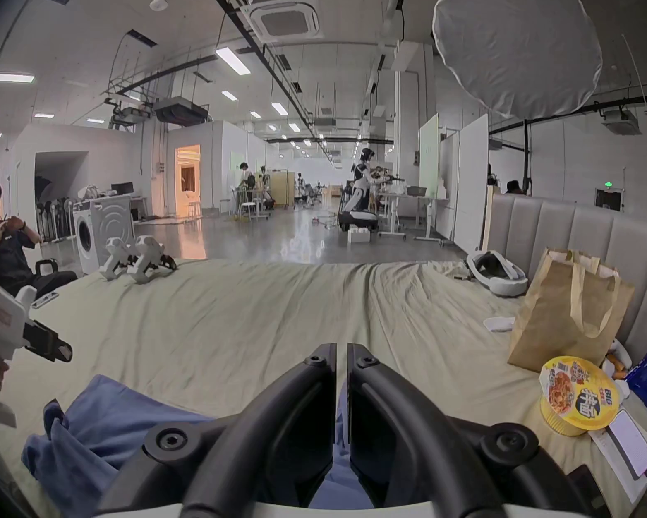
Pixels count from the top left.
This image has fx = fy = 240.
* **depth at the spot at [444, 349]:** 44.4 cm
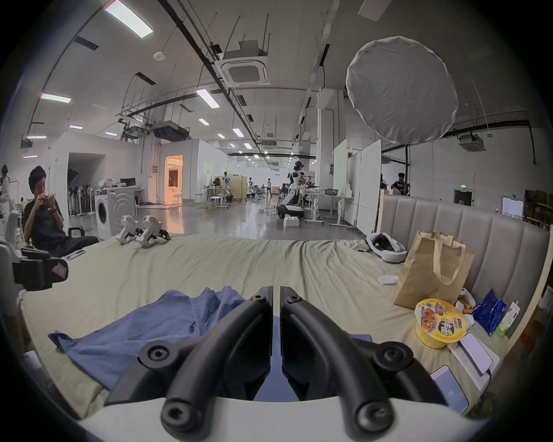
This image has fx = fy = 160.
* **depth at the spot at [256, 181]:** 723.3 cm
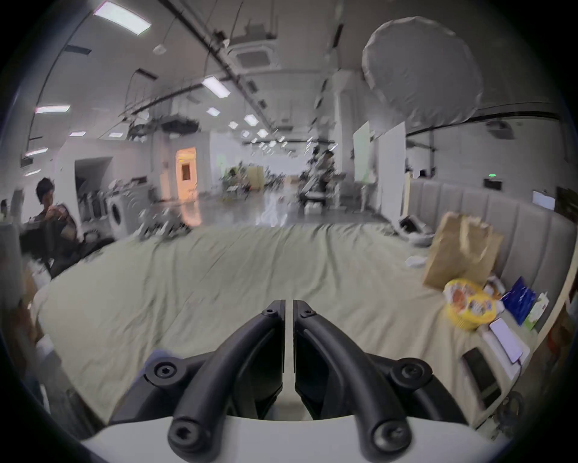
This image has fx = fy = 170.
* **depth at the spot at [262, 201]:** 519.8 cm
